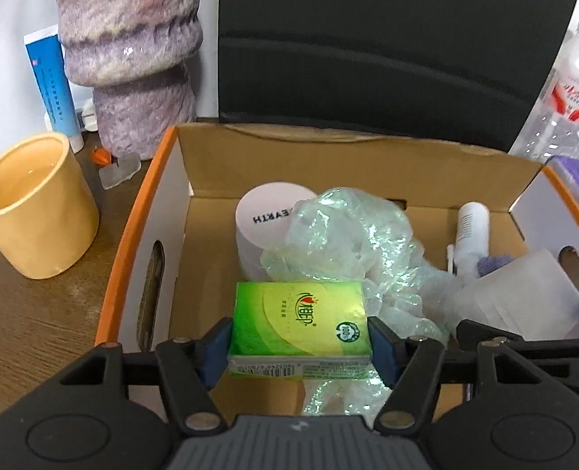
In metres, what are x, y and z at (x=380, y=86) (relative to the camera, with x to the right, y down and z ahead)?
(0.066, -0.110, 0.222)

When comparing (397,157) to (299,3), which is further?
(397,157)

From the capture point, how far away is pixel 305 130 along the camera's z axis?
0.752 ft

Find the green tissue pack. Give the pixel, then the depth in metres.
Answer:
(300, 321), 0.145 metres

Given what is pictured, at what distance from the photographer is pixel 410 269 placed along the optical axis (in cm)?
17.8

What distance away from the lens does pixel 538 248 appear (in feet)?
0.819

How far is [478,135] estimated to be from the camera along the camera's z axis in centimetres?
23.9

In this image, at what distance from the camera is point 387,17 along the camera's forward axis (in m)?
0.182

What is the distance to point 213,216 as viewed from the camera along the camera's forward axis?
26.0 centimetres

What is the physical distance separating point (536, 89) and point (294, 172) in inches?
8.51

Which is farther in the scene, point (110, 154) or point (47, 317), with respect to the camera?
point (110, 154)

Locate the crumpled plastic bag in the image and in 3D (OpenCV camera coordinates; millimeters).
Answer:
[348,237], at (29, 1, 163)

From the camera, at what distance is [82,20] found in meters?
0.176

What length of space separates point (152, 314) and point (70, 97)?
0.876 ft

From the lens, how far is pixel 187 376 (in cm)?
7.7

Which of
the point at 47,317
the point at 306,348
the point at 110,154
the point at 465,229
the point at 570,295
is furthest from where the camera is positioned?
the point at 110,154

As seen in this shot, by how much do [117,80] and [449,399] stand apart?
1.102 feet

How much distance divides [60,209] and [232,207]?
0.137m

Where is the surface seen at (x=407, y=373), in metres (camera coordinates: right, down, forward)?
(0.031, 0.036, 0.078)
